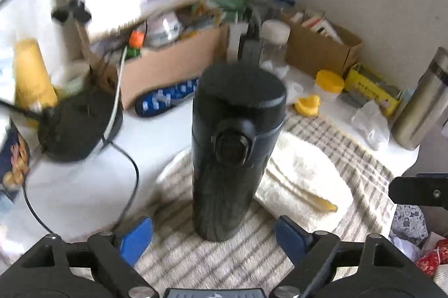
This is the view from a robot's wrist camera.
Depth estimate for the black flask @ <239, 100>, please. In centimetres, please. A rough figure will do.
14

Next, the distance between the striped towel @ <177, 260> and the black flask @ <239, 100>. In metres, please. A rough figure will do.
0.21

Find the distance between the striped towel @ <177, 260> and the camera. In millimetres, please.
271

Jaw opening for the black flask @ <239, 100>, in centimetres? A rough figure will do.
6

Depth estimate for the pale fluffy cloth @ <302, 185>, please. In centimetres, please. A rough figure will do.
30

